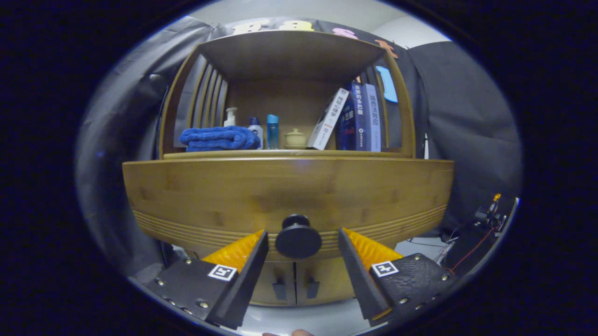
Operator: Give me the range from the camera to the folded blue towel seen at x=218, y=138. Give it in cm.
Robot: roughly 28.0 cm
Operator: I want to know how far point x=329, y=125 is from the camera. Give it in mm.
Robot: roughly 435 mm
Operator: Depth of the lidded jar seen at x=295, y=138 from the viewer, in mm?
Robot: roughly 490 mm
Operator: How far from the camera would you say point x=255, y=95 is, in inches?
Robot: roughly 21.5 in
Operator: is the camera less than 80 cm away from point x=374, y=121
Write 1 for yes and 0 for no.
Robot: 1
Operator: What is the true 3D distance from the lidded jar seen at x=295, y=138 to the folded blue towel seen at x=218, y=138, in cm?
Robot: roughly 26.4 cm
